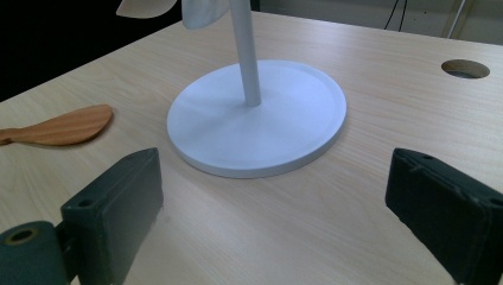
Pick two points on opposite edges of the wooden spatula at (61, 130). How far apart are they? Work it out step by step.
Actual size ~ 12.0 cm
Endpoints: (19, 142), (112, 117)
Size in the image = sqrt((112 - 19)**2 + (142 - 117)**2) = 96 px
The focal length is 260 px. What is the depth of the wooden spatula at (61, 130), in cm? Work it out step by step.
Depth = focal length * actual size / size in the image = 260 * 12.0 / 96 = 32.5 cm
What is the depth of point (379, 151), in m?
0.243
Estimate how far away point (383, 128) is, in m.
0.264
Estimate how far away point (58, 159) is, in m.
0.294
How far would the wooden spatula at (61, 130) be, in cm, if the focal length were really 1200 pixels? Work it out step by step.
Depth = focal length * actual size / size in the image = 1200 * 12.0 / 96 = 150.0 cm
